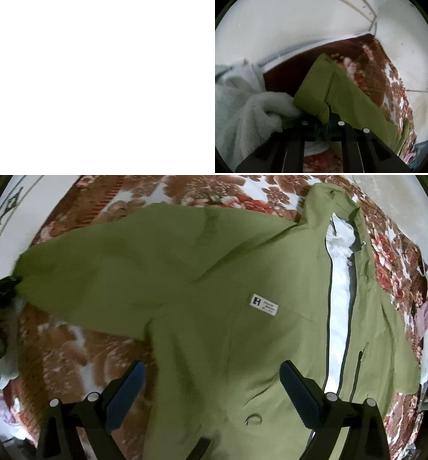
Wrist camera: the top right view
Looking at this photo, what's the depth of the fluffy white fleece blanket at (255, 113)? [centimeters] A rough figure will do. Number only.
6
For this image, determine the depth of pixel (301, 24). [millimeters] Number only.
168
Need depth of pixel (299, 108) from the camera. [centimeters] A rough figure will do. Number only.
9
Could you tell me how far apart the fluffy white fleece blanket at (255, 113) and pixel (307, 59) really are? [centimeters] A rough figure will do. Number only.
16
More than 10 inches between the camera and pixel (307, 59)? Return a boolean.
false
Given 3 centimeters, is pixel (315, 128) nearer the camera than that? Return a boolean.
false
